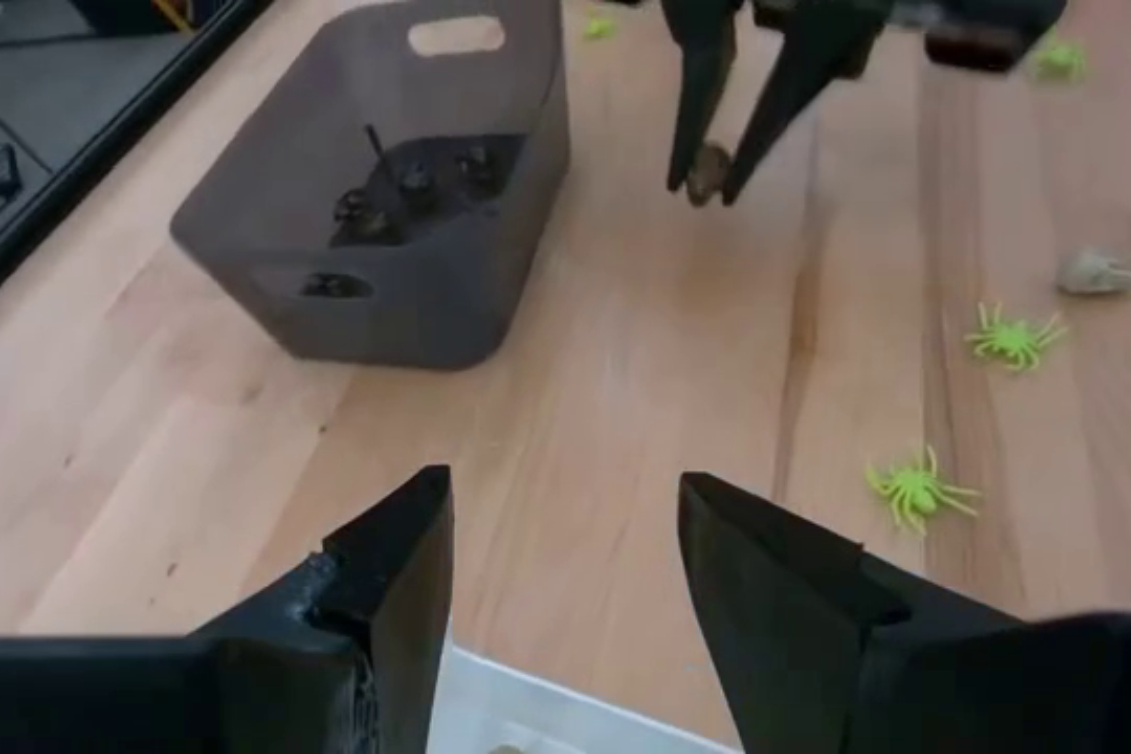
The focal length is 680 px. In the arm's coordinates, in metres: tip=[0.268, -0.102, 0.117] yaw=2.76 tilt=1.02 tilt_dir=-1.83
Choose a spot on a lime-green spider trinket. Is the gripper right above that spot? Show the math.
Lime-green spider trinket: at (916, 493)
Spot straight below the gripper: (602, 697)
Gap right in the image ≈ 0.109 m
Gap up in the image ≈ 0.056 m
Image right, in the arm's axes = (cos(yaw), sin(yaw)) = (cos(2.76), sin(2.76)) = (-0.928, 0.372)
Image up, in the arm's axes = (-sin(yaw), cos(yaw)) = (-0.372, -0.928)
Move = gap right × image right + gap up × image up = 0.109 × (-0.928, 0.372) + 0.056 × (-0.372, -0.928) = (-0.122, -0.011) m
Goal = tip + move = (0.268, -0.102) + (-0.122, -0.011) = (0.146, -0.113) m
Length of the move = √((-0.122)² + (-0.011)²) = 0.122 m
Lined up (within 0.02 m)? 0.122 ≥ 0.02, so no
